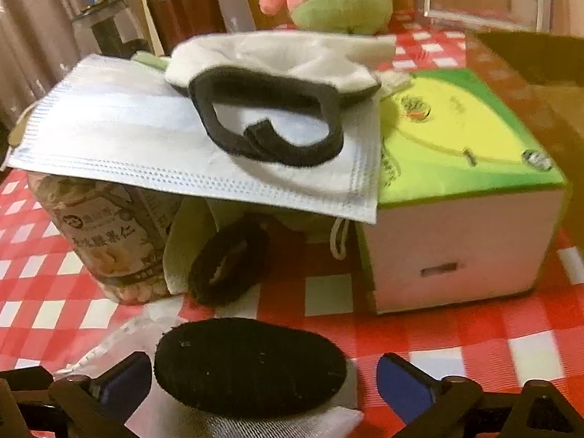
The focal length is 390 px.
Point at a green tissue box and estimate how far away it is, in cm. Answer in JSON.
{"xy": [460, 167], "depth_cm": 13.7}
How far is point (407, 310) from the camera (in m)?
0.191
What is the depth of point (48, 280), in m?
0.302
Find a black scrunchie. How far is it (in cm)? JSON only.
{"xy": [226, 264], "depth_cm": 22.6}
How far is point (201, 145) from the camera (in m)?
0.149
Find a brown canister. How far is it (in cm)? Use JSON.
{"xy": [182, 1], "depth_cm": 48.2}
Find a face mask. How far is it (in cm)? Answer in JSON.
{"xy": [182, 141], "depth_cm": 15.2}
